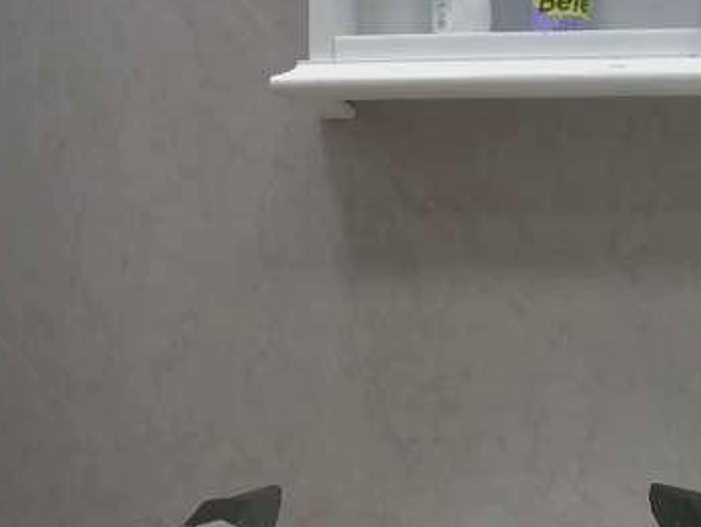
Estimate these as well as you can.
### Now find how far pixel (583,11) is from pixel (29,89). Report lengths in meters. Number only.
0.474

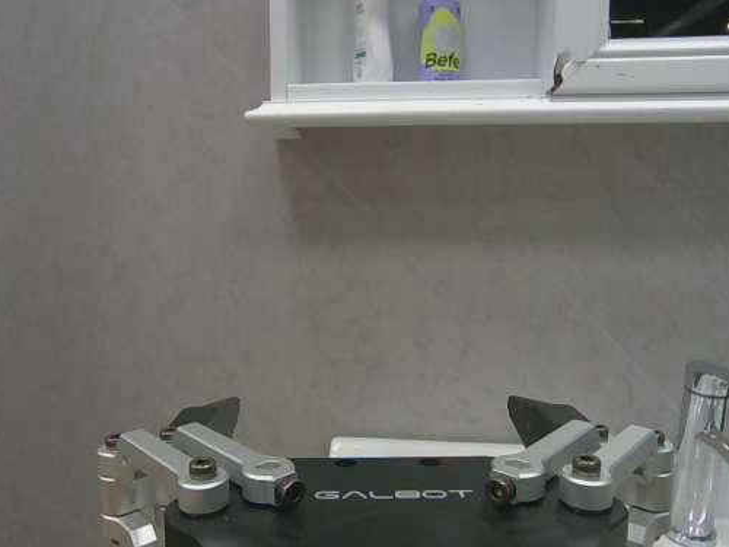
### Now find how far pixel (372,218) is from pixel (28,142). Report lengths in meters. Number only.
0.455

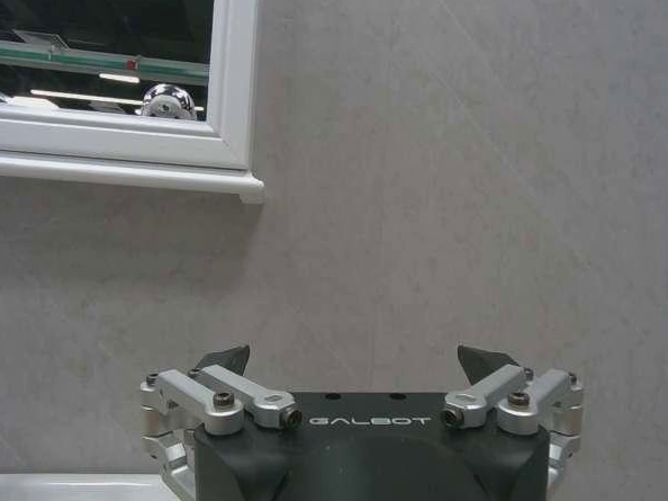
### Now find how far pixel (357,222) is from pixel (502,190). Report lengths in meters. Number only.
0.215

